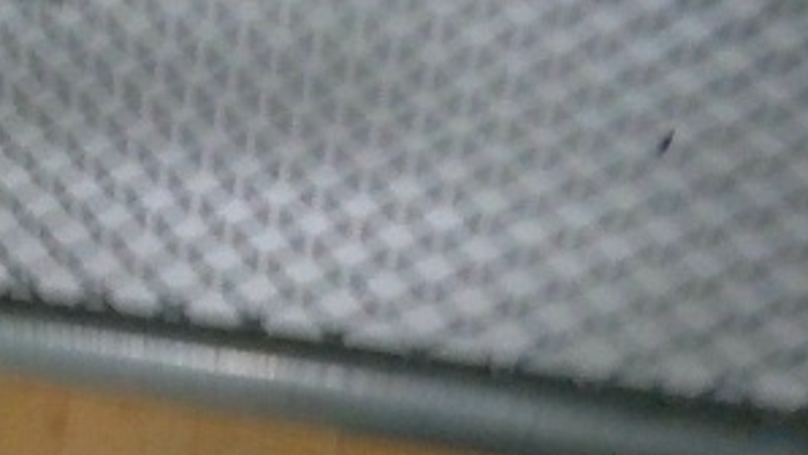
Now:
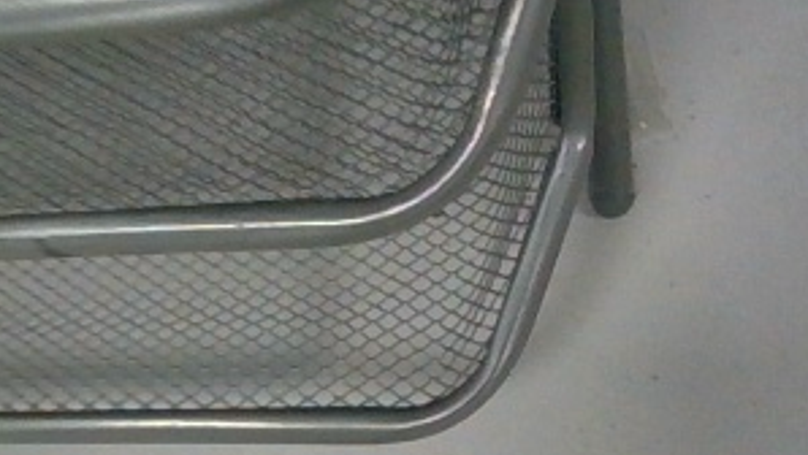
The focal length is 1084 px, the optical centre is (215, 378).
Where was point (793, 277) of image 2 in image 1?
out of view
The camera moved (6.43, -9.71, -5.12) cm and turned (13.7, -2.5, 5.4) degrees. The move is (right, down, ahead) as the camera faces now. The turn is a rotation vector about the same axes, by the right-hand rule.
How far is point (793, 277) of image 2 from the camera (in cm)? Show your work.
Match in image 1: out of view, so can't triangulate
Depth by eye ~ 21.8 cm
